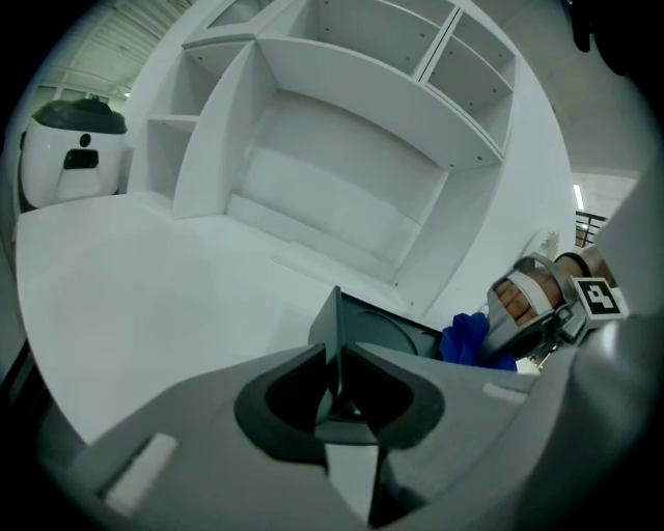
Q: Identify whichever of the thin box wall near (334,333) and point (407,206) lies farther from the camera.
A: point (407,206)
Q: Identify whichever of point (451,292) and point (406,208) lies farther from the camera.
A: point (406,208)
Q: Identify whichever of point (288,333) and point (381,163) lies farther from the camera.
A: point (381,163)
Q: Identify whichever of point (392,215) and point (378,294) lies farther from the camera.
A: point (392,215)
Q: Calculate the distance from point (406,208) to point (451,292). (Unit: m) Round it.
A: 0.33 m
